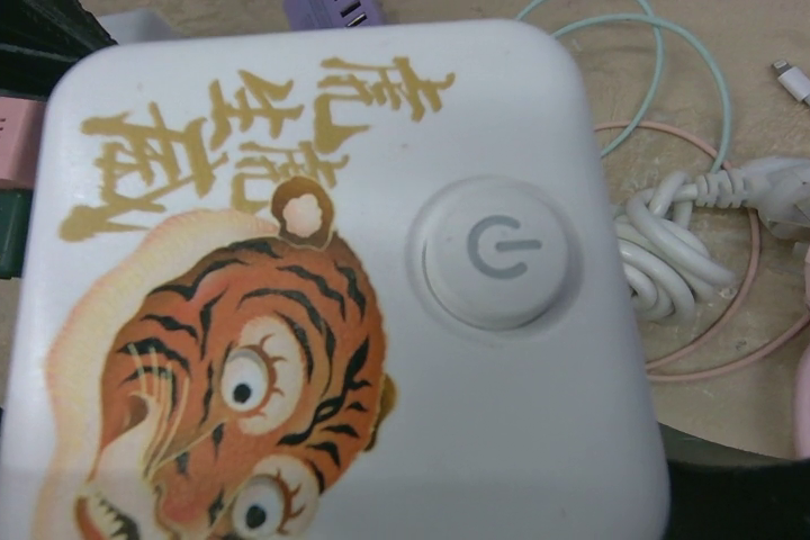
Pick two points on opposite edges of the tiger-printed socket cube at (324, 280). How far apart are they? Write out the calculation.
Physical size ≈ 7.7 cm
Edge pixels: (25, 280), (622, 280)
Apparent size = 622 - 25 = 597 px
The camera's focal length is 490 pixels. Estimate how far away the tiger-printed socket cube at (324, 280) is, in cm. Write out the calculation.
Depth = focal length × physical size / apparent size = 490 × 7.7 / 597 = 6.3 cm
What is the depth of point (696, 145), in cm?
22.5
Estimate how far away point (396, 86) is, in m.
0.07
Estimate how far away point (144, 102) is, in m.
0.07
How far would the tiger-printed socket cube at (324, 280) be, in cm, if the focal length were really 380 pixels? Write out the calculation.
Depth = focal length × physical size / apparent size = 380 × 7.7 / 597 = 4.9 cm
